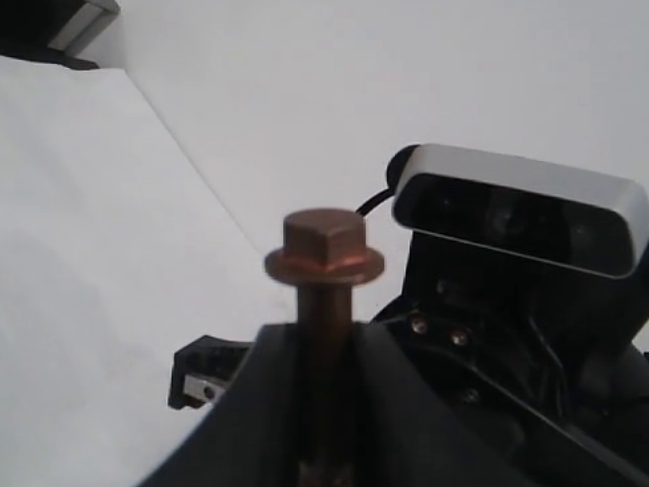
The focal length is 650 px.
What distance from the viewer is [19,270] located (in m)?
0.430

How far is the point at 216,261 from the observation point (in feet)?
2.261

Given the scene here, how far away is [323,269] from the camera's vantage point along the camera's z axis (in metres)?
0.103

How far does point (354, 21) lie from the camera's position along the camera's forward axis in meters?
0.720

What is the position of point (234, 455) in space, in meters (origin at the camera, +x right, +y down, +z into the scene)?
(-0.010, 0.024, 0.077)

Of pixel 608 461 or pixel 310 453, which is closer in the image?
pixel 310 453

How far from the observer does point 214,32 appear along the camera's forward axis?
76.2cm

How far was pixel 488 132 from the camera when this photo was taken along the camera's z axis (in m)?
0.706

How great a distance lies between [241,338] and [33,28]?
39.7 cm

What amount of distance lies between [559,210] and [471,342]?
47 millimetres

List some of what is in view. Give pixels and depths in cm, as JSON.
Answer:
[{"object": "bolt", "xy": [325, 286], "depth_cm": 10.6}]

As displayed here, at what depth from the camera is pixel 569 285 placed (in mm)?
211

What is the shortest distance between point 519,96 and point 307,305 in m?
0.645

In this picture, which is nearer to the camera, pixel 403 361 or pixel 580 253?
pixel 403 361

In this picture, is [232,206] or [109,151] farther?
[232,206]

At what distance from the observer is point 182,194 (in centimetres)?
72.6

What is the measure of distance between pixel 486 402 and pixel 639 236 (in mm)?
61

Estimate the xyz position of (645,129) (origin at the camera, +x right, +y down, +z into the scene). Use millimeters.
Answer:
(327, -116, 673)
